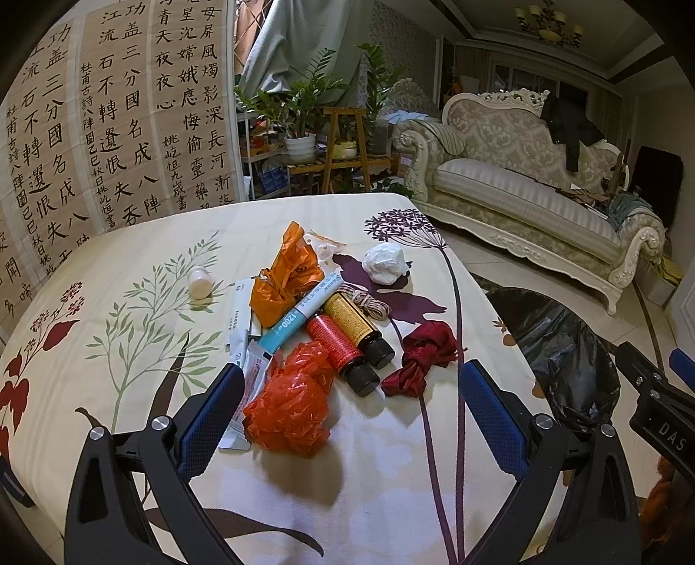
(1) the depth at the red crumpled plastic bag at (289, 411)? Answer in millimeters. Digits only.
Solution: 128
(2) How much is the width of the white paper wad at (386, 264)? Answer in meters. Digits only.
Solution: 0.041
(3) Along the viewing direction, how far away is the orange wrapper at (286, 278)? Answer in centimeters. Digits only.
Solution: 22.4
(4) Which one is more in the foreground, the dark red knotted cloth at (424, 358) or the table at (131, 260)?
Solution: dark red knotted cloth
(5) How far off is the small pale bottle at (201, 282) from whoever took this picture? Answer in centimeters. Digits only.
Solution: 24.5
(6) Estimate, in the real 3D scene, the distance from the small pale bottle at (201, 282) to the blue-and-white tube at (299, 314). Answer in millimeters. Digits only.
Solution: 122
